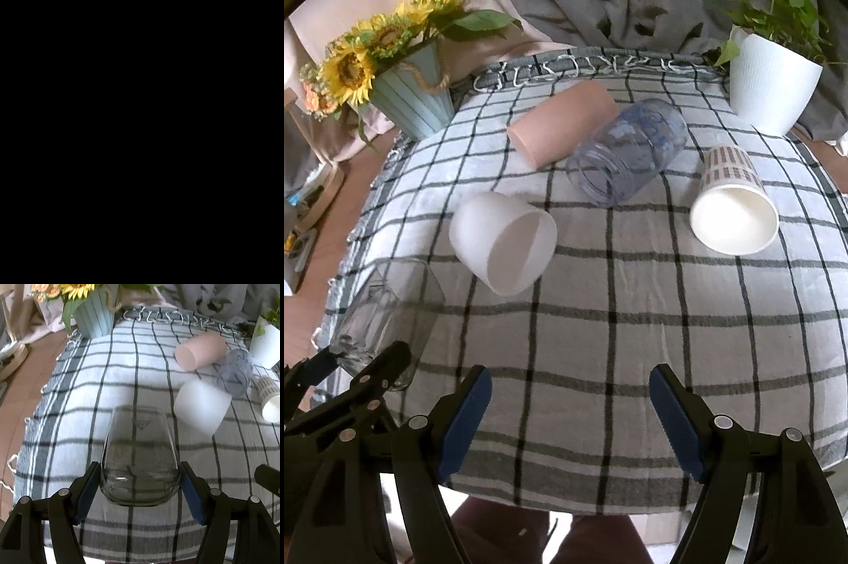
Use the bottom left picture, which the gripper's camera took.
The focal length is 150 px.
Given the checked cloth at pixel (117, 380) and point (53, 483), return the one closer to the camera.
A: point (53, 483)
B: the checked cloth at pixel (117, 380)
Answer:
A: point (53, 483)
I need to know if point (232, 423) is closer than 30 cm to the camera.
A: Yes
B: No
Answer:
A: Yes
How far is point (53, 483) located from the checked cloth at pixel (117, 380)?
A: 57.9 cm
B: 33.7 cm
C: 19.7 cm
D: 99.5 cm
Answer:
C: 19.7 cm
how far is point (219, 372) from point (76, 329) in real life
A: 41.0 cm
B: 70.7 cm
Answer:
A: 41.0 cm
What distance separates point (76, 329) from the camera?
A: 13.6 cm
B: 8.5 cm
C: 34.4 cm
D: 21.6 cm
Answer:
C: 34.4 cm
